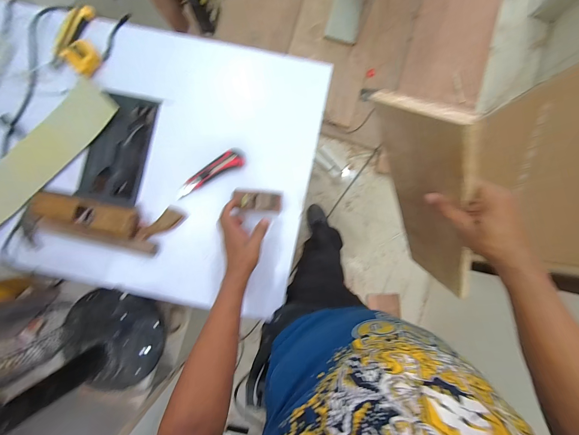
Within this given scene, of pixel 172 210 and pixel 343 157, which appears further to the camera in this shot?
pixel 343 157

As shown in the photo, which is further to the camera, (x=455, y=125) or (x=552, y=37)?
(x=552, y=37)

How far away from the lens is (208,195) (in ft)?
1.942

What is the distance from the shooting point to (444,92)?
1395 mm

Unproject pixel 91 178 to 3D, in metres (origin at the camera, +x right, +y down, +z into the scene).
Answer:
(-0.465, -0.092, 0.598)

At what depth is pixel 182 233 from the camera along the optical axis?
58.0 centimetres

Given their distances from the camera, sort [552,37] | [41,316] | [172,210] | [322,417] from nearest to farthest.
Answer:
[322,417] → [172,210] → [41,316] → [552,37]

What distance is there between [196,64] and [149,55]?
108 millimetres

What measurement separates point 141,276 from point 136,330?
257mm

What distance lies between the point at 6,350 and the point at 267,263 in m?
0.810

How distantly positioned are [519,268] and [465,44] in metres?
1.626

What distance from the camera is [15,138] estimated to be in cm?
59.7

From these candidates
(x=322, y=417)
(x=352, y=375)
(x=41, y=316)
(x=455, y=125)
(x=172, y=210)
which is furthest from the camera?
(x=41, y=316)

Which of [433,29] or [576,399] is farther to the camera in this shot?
[433,29]

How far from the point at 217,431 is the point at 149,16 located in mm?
1513

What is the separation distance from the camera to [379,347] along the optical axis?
29.4 centimetres

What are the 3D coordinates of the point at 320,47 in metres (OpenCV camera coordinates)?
(0.169, -0.918, 1.377)

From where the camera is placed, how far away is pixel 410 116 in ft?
1.038

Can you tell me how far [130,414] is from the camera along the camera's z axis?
71.0 centimetres

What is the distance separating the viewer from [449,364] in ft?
0.932

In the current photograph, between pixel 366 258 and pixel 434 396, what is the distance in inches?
47.90

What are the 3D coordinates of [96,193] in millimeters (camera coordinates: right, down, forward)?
(-447, -56, 590)

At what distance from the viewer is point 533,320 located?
0.310 metres
